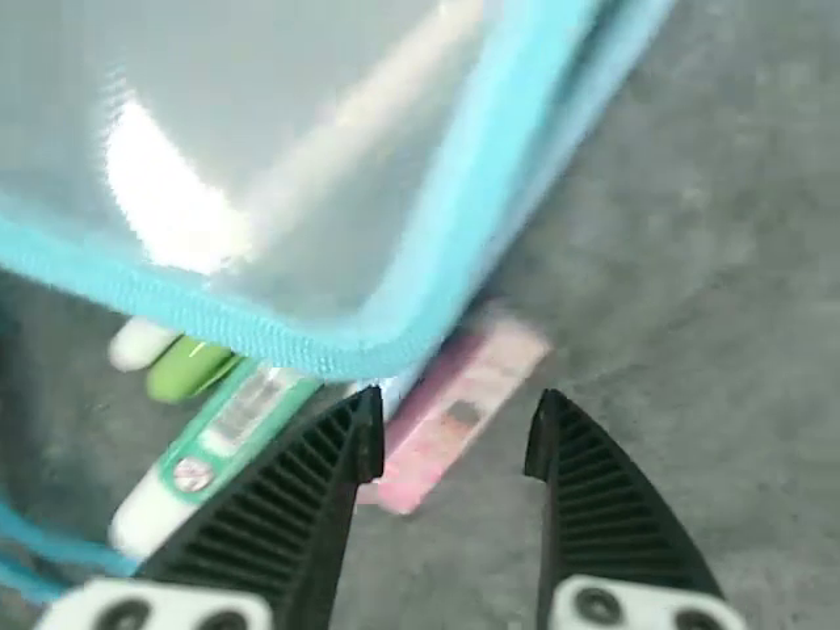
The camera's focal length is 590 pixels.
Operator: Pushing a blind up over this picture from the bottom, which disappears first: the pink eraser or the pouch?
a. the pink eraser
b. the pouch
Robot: a
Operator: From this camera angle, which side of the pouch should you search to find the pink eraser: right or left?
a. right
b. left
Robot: a
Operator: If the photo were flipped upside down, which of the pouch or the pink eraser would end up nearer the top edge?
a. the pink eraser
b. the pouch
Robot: a
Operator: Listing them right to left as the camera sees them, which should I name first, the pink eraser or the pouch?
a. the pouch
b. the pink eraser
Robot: b
